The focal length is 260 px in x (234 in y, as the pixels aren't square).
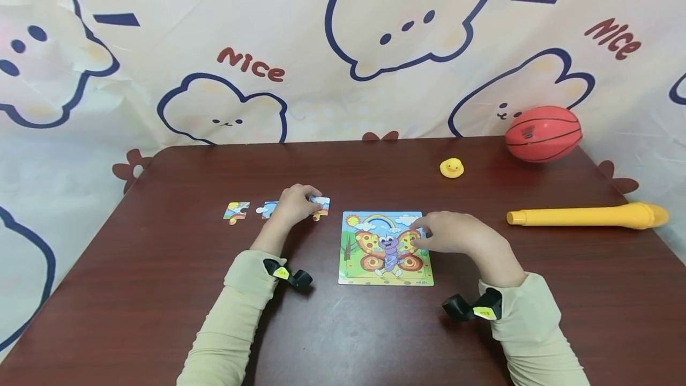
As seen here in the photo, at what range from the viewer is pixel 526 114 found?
1.653 feet

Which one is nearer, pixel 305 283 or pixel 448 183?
pixel 305 283

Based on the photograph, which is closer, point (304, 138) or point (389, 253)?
point (389, 253)

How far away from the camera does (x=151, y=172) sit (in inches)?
22.20

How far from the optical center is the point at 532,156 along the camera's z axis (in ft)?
1.635

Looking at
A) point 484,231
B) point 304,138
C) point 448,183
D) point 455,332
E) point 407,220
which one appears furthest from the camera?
point 304,138

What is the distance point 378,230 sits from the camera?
0.457 metres

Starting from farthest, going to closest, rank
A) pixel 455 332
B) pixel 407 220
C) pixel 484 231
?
pixel 407 220 > pixel 455 332 > pixel 484 231

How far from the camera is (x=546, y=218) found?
1.424 ft

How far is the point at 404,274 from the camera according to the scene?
0.402m

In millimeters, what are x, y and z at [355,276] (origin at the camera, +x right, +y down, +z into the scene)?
(10, 146, 405)

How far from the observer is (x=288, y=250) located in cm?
44.7

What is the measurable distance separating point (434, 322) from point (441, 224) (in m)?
0.160

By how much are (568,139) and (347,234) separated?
0.453m

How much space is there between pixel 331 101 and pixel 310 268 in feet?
1.248

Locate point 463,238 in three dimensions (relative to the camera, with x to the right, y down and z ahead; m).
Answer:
(0.135, 0.059, 0.302)

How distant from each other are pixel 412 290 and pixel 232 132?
0.522 m

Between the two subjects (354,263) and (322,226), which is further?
(322,226)

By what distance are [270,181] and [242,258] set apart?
235 mm

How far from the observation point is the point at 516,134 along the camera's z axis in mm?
509

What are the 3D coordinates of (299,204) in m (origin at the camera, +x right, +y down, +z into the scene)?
(-0.079, 0.020, 0.408)

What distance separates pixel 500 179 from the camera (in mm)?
548

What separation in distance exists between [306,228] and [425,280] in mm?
224
